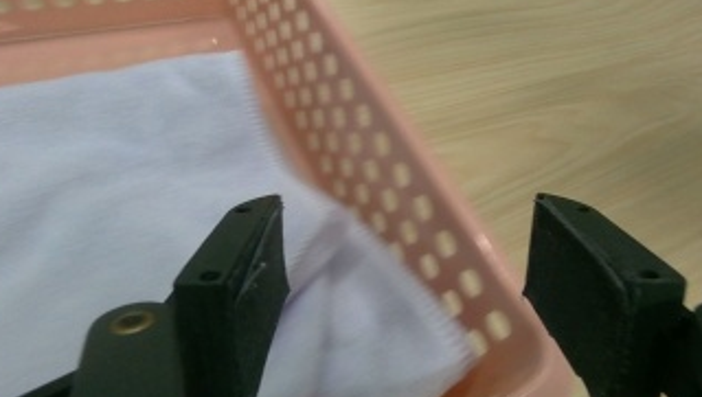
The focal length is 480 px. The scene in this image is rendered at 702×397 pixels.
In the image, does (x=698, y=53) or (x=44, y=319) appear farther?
(x=698, y=53)

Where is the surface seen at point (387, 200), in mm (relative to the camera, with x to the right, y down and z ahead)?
(14, 1, 186)

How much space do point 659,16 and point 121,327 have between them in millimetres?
520

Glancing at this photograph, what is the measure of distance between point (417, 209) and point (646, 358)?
0.102 meters

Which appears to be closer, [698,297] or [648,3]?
[698,297]

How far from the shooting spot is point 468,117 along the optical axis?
30.2cm

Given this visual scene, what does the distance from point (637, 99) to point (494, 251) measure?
0.281 metres

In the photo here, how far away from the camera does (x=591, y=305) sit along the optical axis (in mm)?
77

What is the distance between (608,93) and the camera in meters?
0.347

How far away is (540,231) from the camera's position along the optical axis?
95 millimetres

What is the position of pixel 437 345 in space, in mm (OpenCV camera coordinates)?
(29, 50, 161)

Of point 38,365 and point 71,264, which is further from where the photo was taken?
point 71,264

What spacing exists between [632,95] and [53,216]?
378 mm

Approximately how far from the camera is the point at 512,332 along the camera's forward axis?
0.138m

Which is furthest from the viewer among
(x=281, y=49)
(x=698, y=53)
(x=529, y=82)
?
(x=698, y=53)

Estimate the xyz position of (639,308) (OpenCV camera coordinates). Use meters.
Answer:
(0.042, 0.016, 0.067)

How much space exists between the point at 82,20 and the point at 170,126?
0.098 m

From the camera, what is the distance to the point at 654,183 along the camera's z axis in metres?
0.300

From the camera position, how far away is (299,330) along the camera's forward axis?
172 mm

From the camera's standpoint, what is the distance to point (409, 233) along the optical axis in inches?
6.95

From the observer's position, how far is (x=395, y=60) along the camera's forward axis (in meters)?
0.322

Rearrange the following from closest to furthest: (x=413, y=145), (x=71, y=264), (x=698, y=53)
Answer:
(x=413, y=145), (x=71, y=264), (x=698, y=53)
